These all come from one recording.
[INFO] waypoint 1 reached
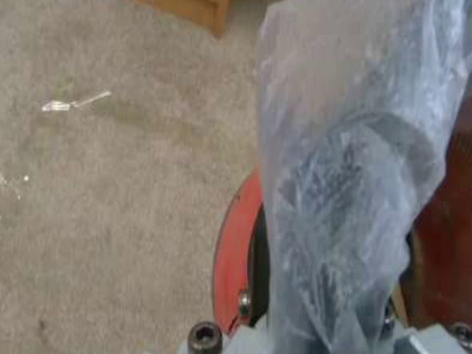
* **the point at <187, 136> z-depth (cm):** 66.3
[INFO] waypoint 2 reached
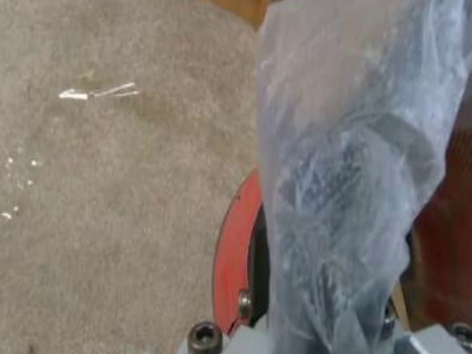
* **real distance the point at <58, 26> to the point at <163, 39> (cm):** 15.5
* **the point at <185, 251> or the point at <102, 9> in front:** point at <185, 251>
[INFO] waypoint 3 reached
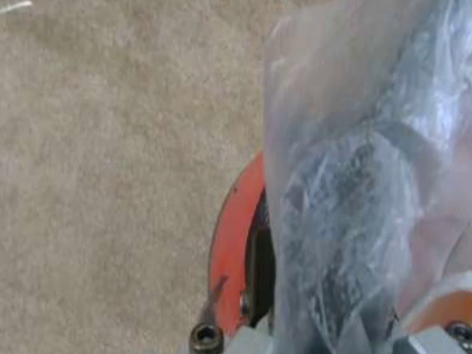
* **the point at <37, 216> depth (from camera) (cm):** 44.6
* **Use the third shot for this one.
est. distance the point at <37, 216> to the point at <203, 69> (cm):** 27.0
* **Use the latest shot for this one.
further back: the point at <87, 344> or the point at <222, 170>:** point at <222, 170>
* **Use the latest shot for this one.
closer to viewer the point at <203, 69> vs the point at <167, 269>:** point at <167, 269>
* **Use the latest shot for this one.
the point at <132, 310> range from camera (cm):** 43.7
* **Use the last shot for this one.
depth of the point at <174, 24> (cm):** 60.6
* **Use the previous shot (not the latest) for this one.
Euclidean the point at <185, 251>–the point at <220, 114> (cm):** 18.7
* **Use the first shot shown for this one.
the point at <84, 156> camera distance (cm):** 60.2
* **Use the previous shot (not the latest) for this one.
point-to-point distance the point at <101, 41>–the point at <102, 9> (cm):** 6.0
